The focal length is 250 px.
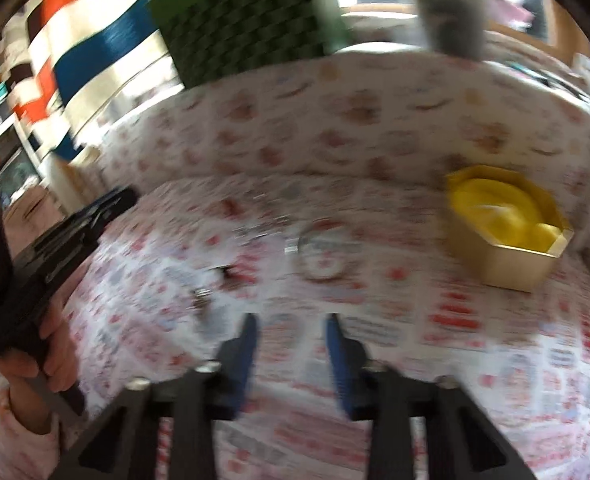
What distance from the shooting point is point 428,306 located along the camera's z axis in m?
0.15

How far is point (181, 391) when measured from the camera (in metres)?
0.06

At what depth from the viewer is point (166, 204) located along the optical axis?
1.046 feet

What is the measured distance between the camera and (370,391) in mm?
65

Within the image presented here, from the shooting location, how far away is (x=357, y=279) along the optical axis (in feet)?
0.58

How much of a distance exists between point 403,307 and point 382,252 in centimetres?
5.1

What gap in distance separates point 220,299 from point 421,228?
0.602ft

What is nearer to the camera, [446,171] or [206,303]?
[206,303]

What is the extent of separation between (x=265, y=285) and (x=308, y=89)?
0.608 ft

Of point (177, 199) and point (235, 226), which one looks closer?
point (235, 226)

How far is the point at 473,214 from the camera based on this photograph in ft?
0.47

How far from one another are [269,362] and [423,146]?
0.756 feet

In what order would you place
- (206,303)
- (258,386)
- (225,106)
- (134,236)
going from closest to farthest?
1. (258,386)
2. (206,303)
3. (225,106)
4. (134,236)

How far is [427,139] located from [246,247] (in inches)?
7.96

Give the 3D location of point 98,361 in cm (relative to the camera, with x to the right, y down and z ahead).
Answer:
(-19.5, 11.5, 16.2)

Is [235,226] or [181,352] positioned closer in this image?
[181,352]

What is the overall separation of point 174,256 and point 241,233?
0.07 metres

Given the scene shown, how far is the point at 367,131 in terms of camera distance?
218 millimetres

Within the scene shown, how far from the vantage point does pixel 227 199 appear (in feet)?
0.92

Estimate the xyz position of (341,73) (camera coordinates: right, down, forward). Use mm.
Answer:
(42, -151, 181)

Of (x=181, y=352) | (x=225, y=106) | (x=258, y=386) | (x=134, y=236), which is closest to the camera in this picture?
(x=258, y=386)

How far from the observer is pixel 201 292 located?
19.6 centimetres

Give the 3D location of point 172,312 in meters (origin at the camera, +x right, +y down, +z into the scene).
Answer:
(-0.106, 0.060, 0.186)
